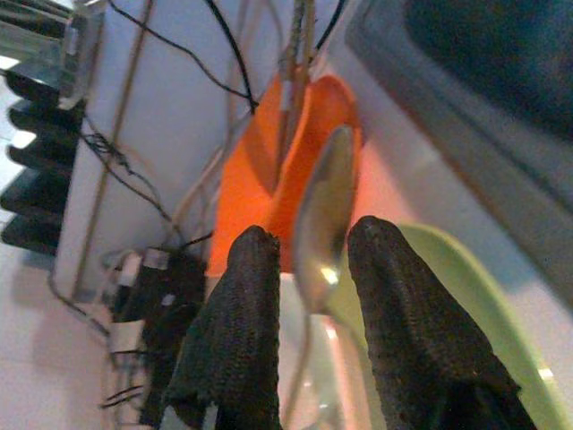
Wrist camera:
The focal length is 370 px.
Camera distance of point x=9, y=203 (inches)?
Its depth is about 22.3in.
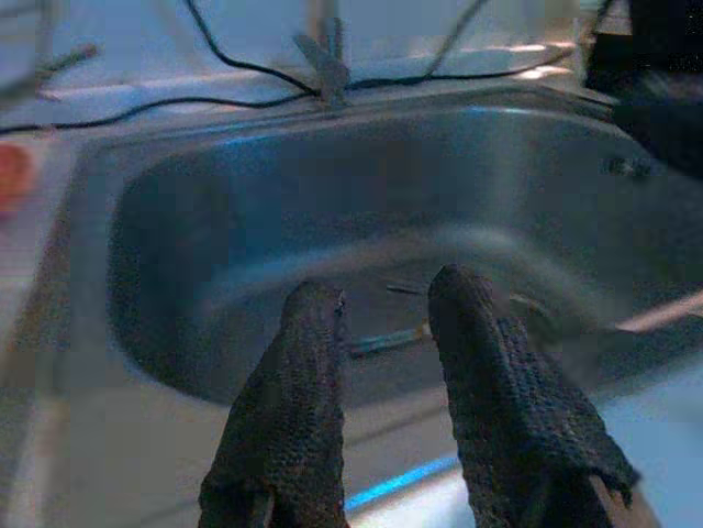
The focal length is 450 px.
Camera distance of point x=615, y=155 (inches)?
Its depth is about 16.8in.
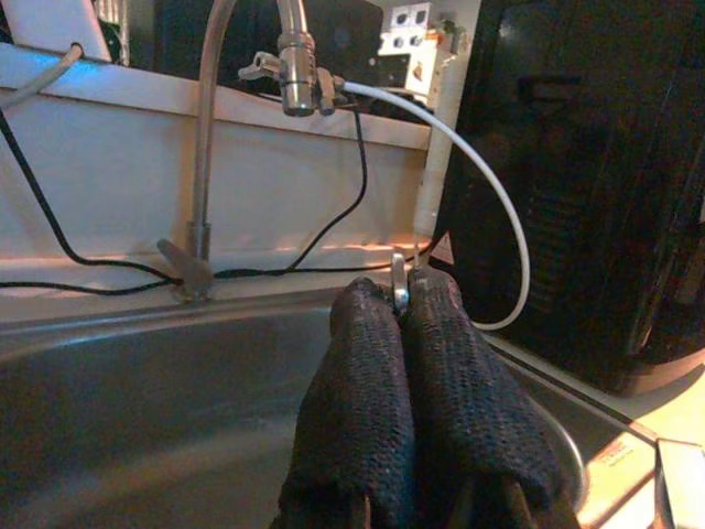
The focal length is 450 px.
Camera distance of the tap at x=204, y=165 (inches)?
Its depth is about 17.8in.
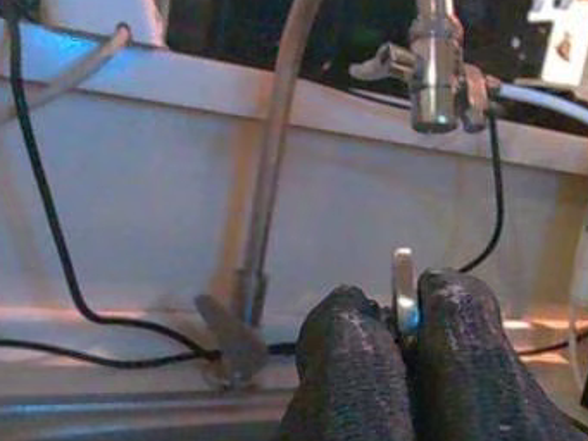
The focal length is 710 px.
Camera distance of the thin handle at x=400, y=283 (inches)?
Its depth is about 3.6in.
